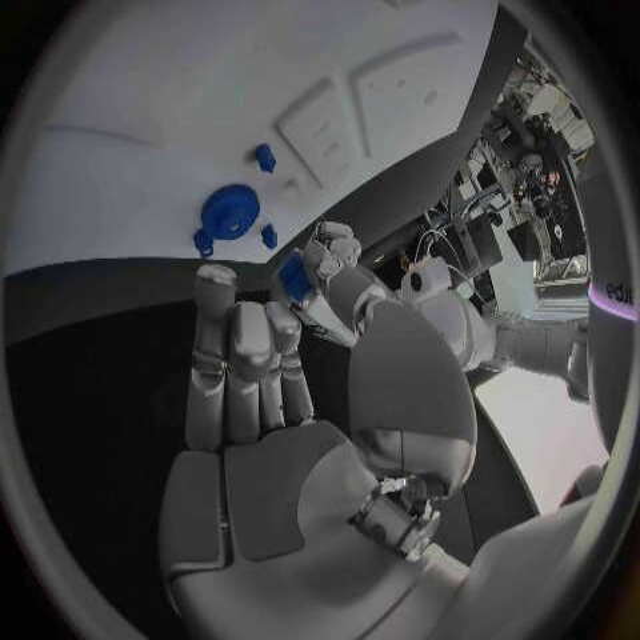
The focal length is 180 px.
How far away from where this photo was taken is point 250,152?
0.385 ft

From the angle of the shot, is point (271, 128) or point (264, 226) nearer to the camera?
point (271, 128)

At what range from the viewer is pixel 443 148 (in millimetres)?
204

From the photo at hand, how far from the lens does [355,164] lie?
7.34 inches

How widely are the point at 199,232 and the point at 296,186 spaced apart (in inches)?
4.59

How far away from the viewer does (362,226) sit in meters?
0.424

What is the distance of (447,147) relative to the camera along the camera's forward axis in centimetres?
20.1

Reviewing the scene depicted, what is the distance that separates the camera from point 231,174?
12.6 cm

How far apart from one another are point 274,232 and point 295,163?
0.090 meters

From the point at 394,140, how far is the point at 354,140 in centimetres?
6.5

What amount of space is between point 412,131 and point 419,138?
0.087 ft

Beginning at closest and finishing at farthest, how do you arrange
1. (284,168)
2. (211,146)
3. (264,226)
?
(211,146), (284,168), (264,226)

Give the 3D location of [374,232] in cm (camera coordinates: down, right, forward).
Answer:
(-21.8, 18.3, 52.4)

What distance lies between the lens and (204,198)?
13.1 cm

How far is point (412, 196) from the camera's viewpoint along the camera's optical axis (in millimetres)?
369

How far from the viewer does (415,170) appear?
0.826 feet

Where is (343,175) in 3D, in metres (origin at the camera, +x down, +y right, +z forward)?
(-0.144, 0.035, 0.197)

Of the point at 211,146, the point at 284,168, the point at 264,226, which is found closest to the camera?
the point at 211,146

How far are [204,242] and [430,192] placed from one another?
51.7cm

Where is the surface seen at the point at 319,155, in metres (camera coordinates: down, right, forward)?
(-0.127, 0.003, 0.147)

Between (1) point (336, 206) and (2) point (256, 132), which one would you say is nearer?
(2) point (256, 132)

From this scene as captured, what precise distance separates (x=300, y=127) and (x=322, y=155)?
0.044 metres

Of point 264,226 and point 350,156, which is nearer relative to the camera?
point 350,156
